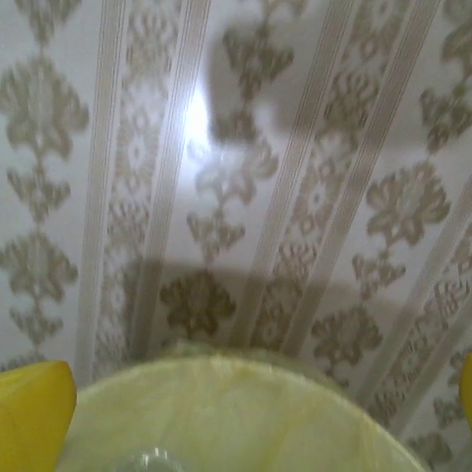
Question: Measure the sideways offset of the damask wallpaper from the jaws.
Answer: 1.9 inches right

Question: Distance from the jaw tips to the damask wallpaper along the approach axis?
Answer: approximately 8.4 inches

